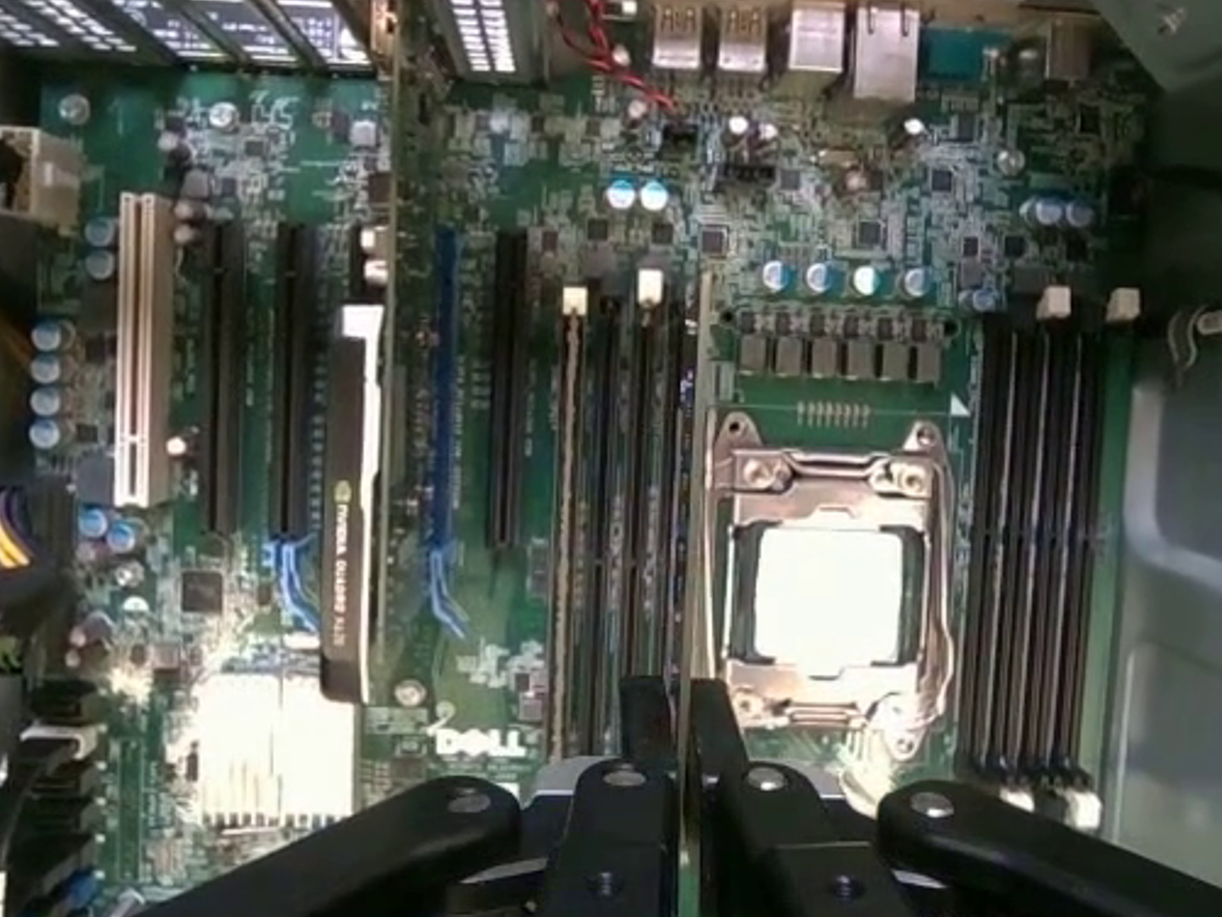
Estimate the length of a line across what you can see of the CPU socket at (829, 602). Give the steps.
Real size: about 8.2 cm
Edge pixels: (829, 452), (829, 725)
Apparent size = 725 - 452 = 273 px
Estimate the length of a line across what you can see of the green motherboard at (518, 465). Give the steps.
Real size: about 26.4 cm
Edge pixels: (69, 488), (977, 442)
Apparent size = sqrt((977 - 69)^2 + (488 - 442)^2) = 909 px
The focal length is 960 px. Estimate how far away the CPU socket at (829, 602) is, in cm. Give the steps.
Depth = focal length * real size / apparent size = 960 * 8.2 / 273 = 28.8 cm
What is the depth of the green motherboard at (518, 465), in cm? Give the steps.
Depth = focal length * real size / apparent size = 960 * 26.4 / 909 = 27.9 cm
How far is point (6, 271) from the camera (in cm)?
26.4
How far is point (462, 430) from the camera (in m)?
0.280
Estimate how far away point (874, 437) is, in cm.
28.5
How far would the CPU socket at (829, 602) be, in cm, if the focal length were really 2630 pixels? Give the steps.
Depth = focal length * real size / apparent size = 2630 * 8.2 / 273 = 79.0 cm
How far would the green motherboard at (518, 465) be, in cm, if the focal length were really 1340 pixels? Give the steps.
Depth = focal length * real size / apparent size = 1340 * 26.4 / 909 = 38.9 cm
